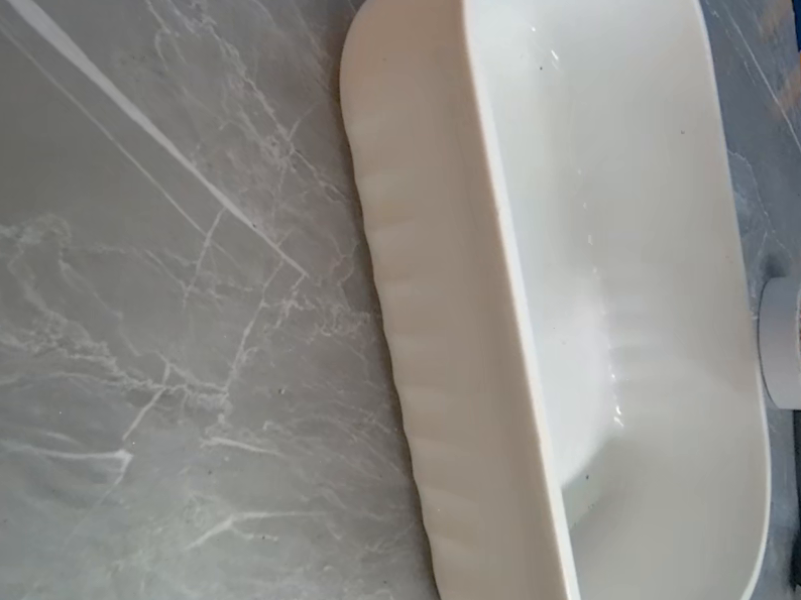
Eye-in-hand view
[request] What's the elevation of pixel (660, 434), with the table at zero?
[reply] It's 19 mm up.
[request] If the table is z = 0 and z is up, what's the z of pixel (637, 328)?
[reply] It's 16 mm up.
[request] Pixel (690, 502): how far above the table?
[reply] Its height is 34 mm.
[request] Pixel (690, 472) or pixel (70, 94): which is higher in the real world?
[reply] It's pixel (690, 472).
